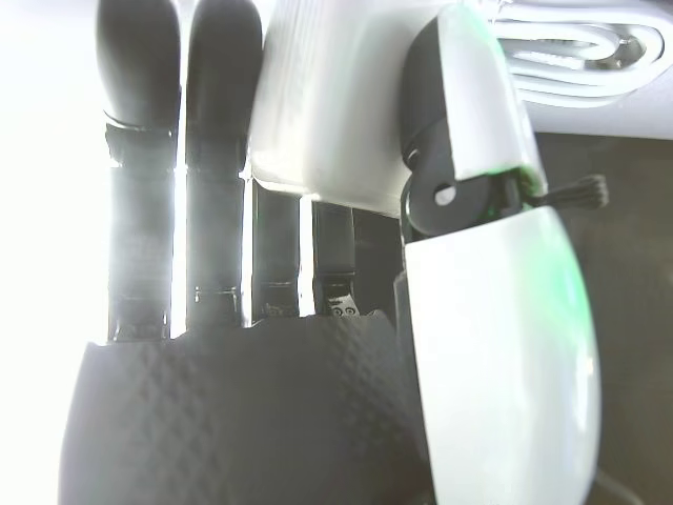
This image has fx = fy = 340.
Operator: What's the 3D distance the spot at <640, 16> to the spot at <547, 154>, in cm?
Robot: Roughly 44.0 cm.
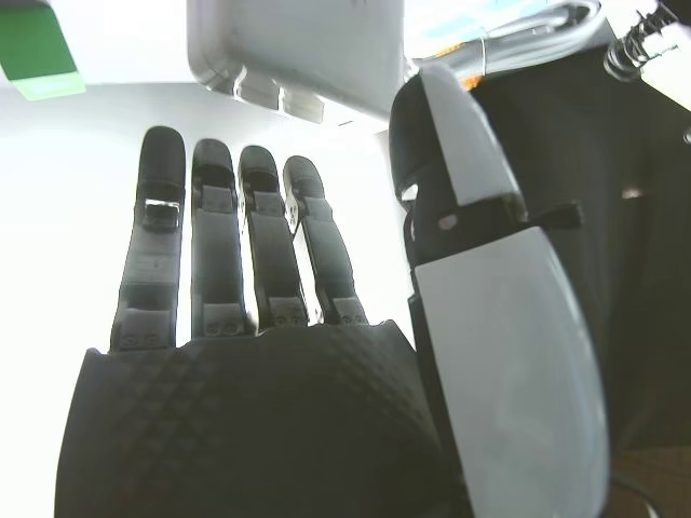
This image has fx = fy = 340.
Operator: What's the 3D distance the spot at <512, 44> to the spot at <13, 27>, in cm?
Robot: Roughly 34.7 cm.
